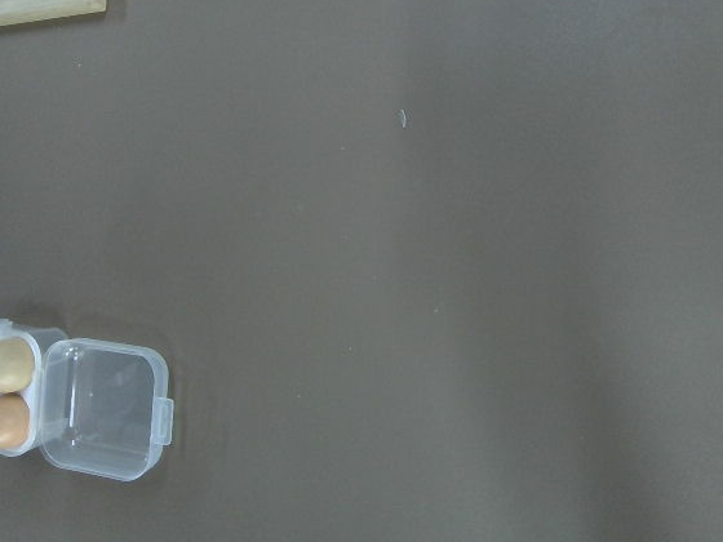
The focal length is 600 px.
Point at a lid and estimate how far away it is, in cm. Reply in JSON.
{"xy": [105, 403], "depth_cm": 49.1}
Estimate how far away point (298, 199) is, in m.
0.45
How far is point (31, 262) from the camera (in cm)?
52.0
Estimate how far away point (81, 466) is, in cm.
47.3
